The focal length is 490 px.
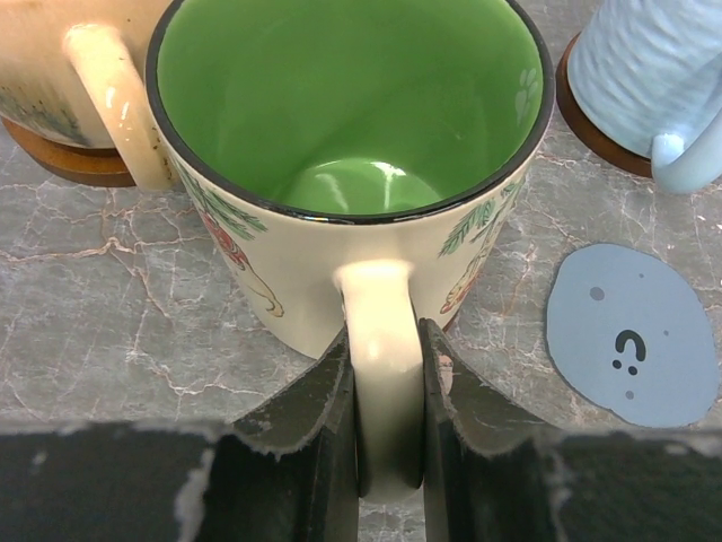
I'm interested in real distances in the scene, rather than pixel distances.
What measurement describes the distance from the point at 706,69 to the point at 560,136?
79 mm

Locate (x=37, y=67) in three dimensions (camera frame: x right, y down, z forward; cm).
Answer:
(-10.5, -6.7, 16.7)

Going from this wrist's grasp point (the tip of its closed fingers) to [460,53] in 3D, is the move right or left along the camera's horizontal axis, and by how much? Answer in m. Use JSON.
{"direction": "right", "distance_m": 0.022}

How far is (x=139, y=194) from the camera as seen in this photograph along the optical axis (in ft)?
0.772

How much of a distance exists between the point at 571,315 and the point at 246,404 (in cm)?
14.8

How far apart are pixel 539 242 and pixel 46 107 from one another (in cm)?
21.1

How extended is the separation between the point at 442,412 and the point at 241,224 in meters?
0.062

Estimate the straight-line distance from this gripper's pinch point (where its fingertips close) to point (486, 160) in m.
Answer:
0.066

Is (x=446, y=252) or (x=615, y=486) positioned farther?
(x=446, y=252)

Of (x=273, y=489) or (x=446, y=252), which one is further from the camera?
(x=446, y=252)

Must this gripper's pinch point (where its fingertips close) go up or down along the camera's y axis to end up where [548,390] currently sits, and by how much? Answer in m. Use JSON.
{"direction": "down", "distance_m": 0.033}

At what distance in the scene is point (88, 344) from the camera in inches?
8.16

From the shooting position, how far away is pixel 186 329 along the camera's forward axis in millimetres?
211

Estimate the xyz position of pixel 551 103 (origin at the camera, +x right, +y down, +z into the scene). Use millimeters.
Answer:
(46, -41, 115)

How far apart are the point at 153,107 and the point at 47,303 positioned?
0.139 m

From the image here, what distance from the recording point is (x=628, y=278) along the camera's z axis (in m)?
0.226

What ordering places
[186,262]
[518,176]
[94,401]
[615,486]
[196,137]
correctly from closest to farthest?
1. [615,486]
2. [518,176]
3. [196,137]
4. [94,401]
5. [186,262]

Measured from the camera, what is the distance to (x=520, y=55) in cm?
13.1

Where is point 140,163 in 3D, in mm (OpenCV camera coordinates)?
(-72, -35, 165)

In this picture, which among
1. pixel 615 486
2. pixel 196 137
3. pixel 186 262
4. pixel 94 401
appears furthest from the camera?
pixel 186 262

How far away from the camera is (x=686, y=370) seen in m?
0.209

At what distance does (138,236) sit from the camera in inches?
8.94

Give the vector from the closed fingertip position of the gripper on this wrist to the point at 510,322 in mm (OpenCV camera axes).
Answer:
(59, 4, 68)

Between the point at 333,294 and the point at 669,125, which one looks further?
the point at 669,125

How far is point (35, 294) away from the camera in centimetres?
21.5

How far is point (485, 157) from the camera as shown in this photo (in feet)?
0.527

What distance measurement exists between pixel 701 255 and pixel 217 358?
23.8 centimetres
